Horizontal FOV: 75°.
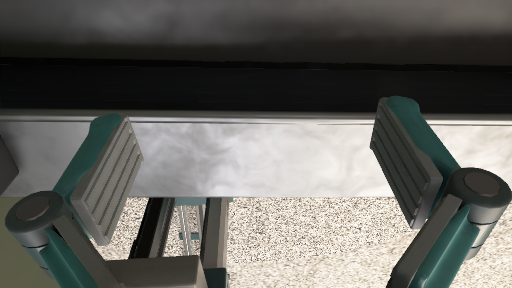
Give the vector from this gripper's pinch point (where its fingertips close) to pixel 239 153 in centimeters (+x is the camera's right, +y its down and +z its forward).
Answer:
(-2.8, 2.3, 44.7)

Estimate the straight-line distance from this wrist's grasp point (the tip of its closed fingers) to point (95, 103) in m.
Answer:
0.32

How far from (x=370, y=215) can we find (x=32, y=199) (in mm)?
2067

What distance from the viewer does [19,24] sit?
1.400ft

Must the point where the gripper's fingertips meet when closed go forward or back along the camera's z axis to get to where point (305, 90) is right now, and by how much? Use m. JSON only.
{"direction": "forward", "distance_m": 0.295}

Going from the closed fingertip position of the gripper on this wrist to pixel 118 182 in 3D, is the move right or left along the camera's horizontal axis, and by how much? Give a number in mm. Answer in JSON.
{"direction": "left", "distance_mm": 48}

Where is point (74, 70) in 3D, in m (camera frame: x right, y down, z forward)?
(-0.249, -0.101, 0.458)

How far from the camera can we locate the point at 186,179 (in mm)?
616

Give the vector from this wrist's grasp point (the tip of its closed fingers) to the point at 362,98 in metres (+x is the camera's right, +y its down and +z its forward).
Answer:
(0.134, -0.051, 0.283)

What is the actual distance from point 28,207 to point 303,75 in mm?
413

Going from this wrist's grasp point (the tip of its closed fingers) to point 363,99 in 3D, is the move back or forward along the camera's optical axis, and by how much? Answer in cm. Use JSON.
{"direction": "forward", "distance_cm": 28.1}

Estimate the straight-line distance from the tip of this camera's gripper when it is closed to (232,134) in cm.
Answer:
42.4

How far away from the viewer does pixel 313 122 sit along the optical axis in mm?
393

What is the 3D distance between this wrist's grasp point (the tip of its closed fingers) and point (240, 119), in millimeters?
252

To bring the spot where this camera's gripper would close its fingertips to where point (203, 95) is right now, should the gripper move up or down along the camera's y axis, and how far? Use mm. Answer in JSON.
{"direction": "up", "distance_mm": 54}

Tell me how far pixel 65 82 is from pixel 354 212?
1.80m

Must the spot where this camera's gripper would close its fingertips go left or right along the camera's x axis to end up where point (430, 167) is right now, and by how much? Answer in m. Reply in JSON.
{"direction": "right", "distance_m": 0.051}

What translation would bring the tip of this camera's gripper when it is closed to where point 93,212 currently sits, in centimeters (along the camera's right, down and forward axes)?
(-4.8, 2.7, -3.5)

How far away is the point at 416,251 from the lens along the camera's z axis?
0.251 feet

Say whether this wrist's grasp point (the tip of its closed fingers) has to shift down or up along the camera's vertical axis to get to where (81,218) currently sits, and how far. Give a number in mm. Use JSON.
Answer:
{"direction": "down", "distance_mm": 29}
